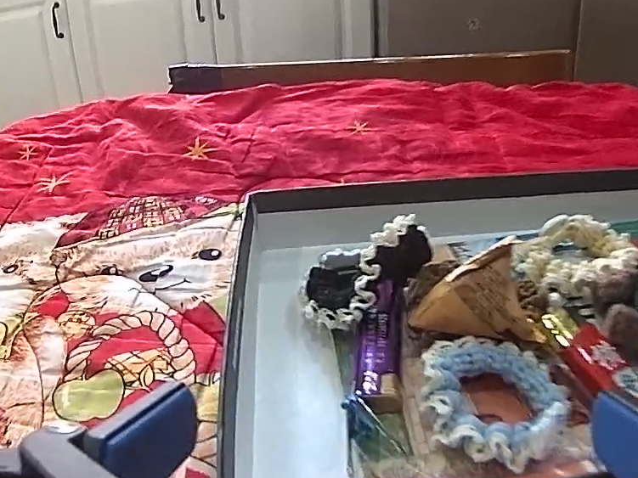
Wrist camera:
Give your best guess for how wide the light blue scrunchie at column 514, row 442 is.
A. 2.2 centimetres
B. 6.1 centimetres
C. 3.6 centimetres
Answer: B. 6.1 centimetres
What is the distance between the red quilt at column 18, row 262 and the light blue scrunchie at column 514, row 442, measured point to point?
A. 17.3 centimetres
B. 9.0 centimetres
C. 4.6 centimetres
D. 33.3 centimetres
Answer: D. 33.3 centimetres
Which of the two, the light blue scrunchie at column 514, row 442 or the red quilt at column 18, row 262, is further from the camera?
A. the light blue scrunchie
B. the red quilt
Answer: B. the red quilt
